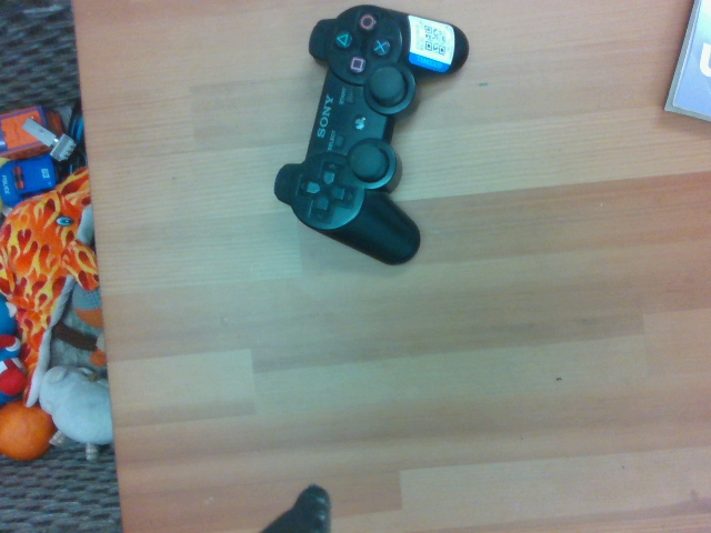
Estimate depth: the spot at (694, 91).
41.1 centimetres.

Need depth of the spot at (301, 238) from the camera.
42.5 centimetres.

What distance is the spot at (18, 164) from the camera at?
94.5 centimetres.

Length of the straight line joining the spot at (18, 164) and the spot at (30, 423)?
35.6 centimetres.

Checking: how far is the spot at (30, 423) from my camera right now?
84.8 centimetres.

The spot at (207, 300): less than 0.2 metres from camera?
No.

